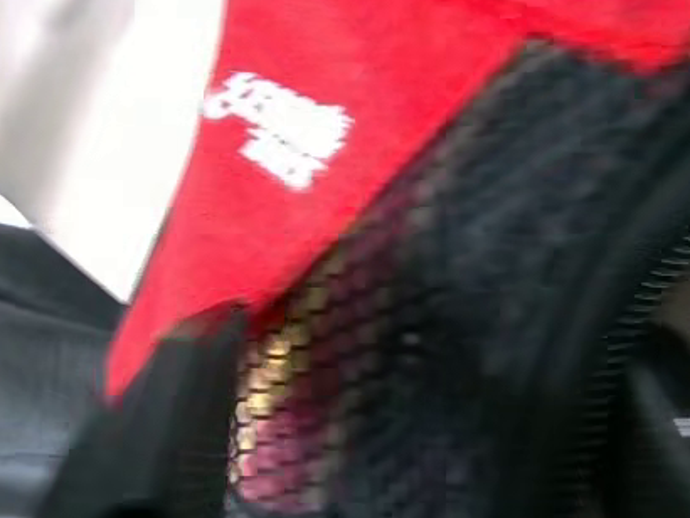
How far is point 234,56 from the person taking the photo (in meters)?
0.13

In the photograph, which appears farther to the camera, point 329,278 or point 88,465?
point 329,278

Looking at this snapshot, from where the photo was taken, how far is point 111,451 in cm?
6.6

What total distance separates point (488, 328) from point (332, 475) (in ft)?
0.11

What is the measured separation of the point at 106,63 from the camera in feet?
0.73

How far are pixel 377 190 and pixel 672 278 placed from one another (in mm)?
42

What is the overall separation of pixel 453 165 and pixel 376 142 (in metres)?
0.01

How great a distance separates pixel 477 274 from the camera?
86 millimetres

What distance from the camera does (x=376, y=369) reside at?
0.311ft

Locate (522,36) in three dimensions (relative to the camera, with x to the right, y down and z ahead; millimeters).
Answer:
(24, -30, 90)

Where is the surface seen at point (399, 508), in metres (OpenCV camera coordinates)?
(0.007, 0.034, 0.089)

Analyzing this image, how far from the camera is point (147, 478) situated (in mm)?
62

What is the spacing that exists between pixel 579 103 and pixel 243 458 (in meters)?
0.07

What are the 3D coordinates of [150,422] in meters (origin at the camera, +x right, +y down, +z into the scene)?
(-0.020, 0.017, 0.069)

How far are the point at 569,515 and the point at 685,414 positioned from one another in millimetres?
18

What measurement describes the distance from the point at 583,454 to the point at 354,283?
3.9cm

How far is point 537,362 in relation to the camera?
0.256 ft

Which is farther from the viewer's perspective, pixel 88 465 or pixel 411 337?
pixel 411 337

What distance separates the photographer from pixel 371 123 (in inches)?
3.99

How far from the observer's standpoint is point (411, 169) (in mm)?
95
